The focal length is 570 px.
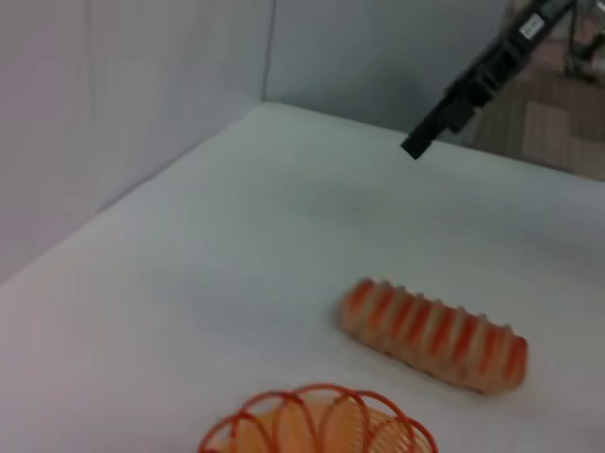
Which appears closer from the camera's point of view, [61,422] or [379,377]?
[61,422]

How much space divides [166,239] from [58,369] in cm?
16.7

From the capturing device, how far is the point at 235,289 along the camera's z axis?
474 millimetres

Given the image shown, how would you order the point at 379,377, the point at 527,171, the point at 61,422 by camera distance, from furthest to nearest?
the point at 527,171 > the point at 379,377 > the point at 61,422

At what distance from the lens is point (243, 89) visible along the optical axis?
2.489 ft

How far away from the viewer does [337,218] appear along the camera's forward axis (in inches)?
23.11

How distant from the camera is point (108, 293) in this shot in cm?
45.2

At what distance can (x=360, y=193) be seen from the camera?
2.092 feet

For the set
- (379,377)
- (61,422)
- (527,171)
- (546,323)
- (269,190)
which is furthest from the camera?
(527,171)

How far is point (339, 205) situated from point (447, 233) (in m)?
0.114

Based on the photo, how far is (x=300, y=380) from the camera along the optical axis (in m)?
0.399

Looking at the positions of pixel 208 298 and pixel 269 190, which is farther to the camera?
pixel 269 190

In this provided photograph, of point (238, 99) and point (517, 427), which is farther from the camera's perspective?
point (238, 99)

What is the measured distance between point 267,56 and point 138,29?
319 mm

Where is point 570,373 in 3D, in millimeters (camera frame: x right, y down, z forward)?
(206, 109, 438)

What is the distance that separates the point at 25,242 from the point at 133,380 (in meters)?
0.160

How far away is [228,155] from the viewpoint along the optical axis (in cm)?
68.1

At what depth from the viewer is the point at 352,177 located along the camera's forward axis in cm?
66.9

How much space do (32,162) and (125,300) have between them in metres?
0.126

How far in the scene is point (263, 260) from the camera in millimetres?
513

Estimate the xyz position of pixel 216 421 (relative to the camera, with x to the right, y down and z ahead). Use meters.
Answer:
(-0.050, 0.121, 0.363)

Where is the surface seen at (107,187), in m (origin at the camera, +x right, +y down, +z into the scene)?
(-0.177, -0.039, 0.541)

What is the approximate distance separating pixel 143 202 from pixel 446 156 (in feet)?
1.297
